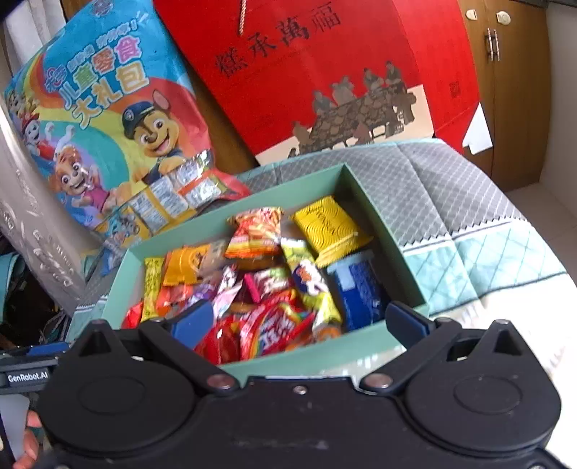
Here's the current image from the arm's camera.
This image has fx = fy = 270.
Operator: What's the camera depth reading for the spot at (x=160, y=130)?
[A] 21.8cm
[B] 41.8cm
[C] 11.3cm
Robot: B
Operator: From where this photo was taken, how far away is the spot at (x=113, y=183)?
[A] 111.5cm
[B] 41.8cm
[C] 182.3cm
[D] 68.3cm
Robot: B
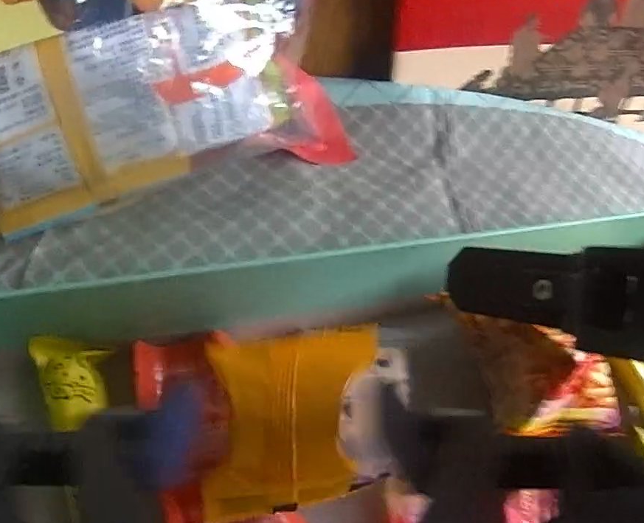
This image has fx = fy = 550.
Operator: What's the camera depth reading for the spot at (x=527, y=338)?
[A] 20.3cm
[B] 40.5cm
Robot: A
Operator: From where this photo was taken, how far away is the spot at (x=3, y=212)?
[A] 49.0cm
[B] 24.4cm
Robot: B
